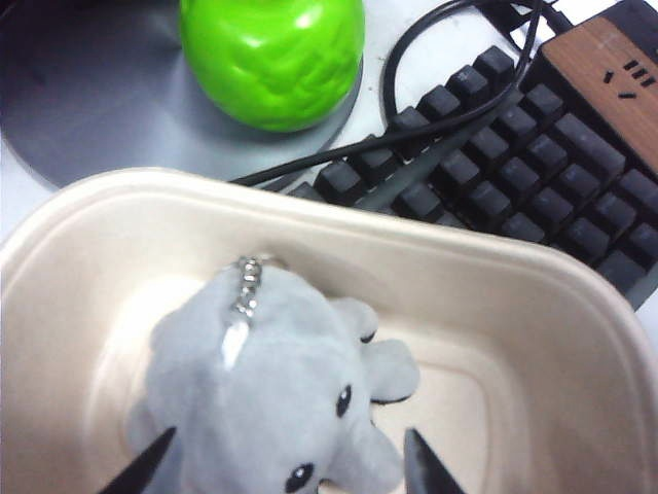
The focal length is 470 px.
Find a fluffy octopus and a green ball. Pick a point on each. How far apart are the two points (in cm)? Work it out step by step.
Fluffy octopus: at (267, 381), depth ≈ 10.6 cm
Green ball: at (272, 57), depth ≈ 18.1 cm
Offset in the image plane ≈ 10.5 cm
Depth offset = 18.1 − 10.6 = 7.5 cm
Total distance = √(offset in the image plane² + depth offset²) = √(10.5² + 7.5²) = 12.9 cm
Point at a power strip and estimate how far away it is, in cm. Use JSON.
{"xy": [607, 72], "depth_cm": 23.9}
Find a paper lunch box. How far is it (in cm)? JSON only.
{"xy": [410, 225], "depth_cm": 13.8}
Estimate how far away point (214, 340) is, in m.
0.109
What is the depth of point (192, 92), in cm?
24.9
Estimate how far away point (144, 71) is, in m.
0.253
